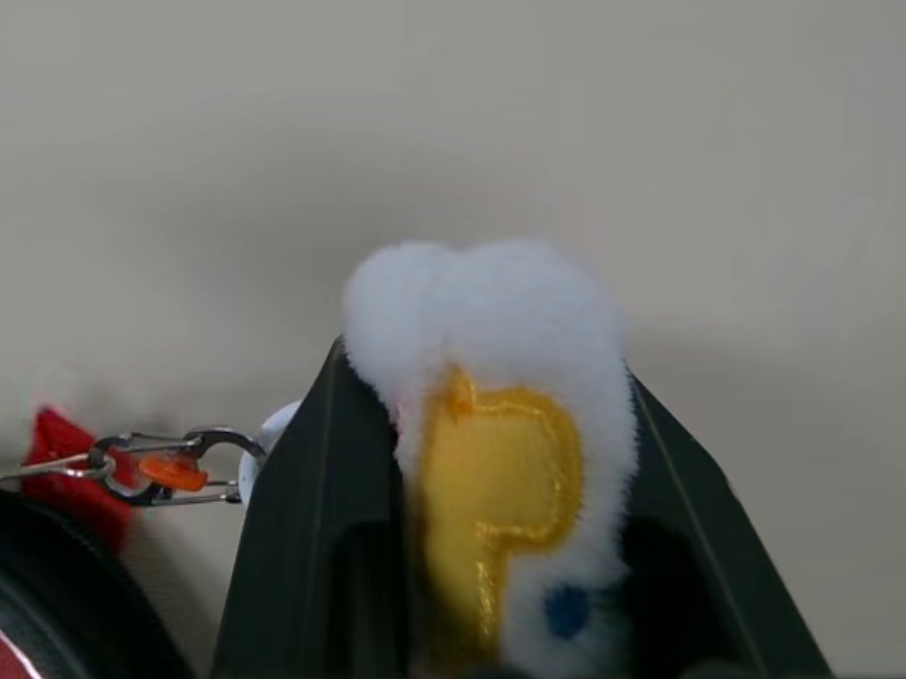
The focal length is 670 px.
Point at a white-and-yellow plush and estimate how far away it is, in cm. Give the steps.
Position in the image: (488, 345)
Endpoints: (403, 474), (633, 440)
Apparent size = sqrt((633 - 403)^2 + (474 - 440)^2) = 232 px
Actual size ≈ 2.3 cm
Distance from the camera = focal length * actual size / apparent size = 670 * 2.3 / 232 = 6.6 cm
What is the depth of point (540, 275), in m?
0.073
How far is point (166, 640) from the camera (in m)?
0.133
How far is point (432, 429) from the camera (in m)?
0.065
